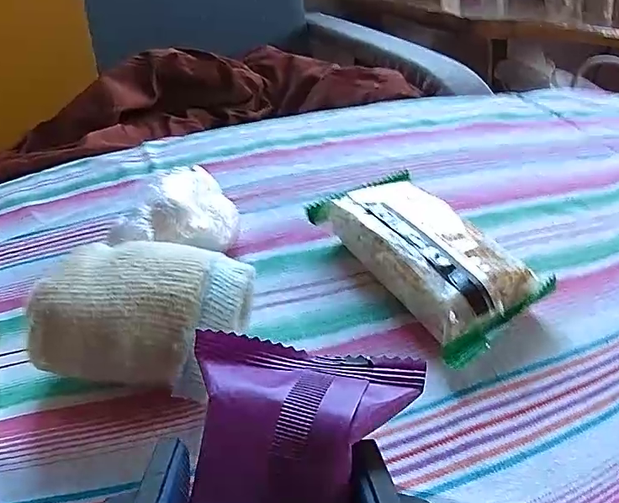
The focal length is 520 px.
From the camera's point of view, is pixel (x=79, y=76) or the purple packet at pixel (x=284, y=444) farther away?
pixel (x=79, y=76)
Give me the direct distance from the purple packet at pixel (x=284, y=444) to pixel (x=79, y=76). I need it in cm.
82.8 cm
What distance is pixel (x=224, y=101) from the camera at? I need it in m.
0.542 m
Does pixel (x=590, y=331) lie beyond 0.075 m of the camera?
yes
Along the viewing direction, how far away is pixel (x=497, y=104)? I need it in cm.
42.1 cm
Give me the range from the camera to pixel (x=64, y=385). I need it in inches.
6.7 in
